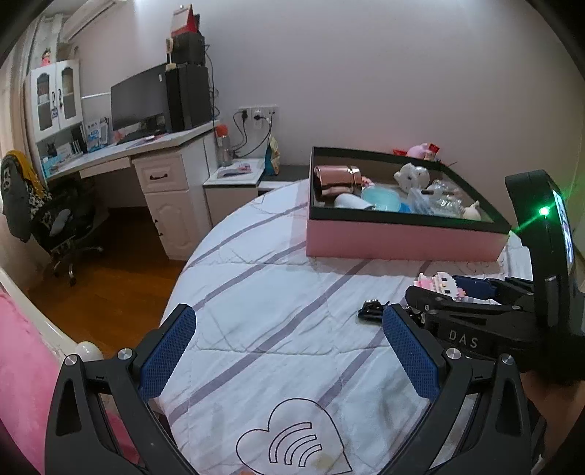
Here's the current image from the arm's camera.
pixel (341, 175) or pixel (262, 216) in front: Pixel (341, 175).
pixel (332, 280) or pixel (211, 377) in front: Pixel (211, 377).
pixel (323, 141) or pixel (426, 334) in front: Pixel (426, 334).
